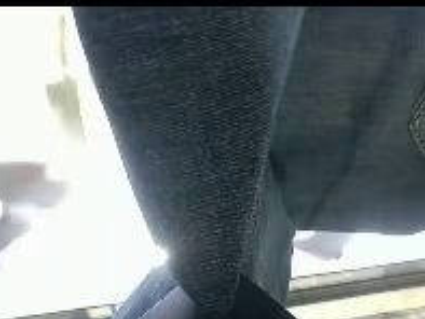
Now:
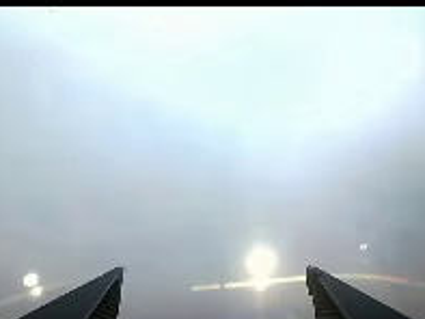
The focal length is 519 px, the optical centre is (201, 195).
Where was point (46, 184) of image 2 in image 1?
out of view
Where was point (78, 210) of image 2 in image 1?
out of view
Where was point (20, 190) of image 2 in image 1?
out of view
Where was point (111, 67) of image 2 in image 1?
out of view
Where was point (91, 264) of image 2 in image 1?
out of view
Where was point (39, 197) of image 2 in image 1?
out of view
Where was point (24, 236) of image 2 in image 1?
out of view
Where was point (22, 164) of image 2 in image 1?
out of view
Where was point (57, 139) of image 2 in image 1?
out of view
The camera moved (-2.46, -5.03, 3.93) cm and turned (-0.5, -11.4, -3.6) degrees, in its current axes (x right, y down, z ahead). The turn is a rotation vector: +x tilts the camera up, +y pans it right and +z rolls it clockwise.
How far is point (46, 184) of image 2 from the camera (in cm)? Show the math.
Same point in image 1: out of view, so can't triangulate
Estimated depth ~ 39.4 cm
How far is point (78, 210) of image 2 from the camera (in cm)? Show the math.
Same point in image 1: out of view, so can't triangulate
Estimated depth ~ 40.1 cm
